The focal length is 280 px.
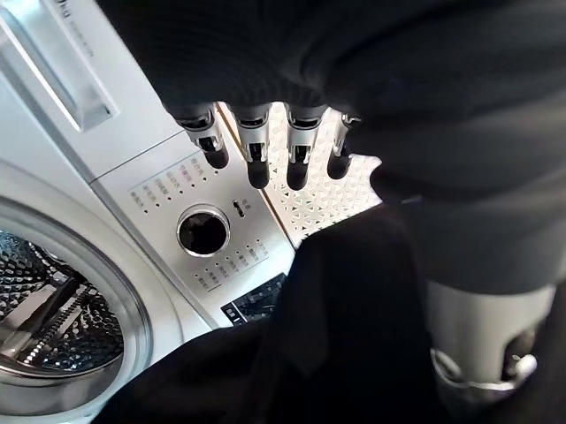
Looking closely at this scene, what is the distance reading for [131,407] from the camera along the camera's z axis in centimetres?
14.0

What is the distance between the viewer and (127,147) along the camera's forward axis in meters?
0.24

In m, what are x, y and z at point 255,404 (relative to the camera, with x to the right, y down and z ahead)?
(-0.013, 0.071, 0.110)

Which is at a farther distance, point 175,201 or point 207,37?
point 175,201

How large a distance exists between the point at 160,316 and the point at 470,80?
33.8cm

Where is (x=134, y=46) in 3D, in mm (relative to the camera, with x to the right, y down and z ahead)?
(-38, -45, 69)

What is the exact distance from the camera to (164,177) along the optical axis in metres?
0.25

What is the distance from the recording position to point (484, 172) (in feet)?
0.18

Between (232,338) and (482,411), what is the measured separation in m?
0.12

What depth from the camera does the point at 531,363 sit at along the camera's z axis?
2.87 inches

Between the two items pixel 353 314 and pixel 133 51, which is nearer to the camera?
pixel 133 51

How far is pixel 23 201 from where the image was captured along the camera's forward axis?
239 millimetres

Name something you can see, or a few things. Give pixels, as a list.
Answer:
- round knob (203, 231)
- steel drum (54, 310)

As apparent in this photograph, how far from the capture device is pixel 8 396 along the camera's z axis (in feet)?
1.15

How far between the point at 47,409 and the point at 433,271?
50.2cm

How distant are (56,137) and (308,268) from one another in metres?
0.23

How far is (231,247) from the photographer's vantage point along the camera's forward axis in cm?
29.4
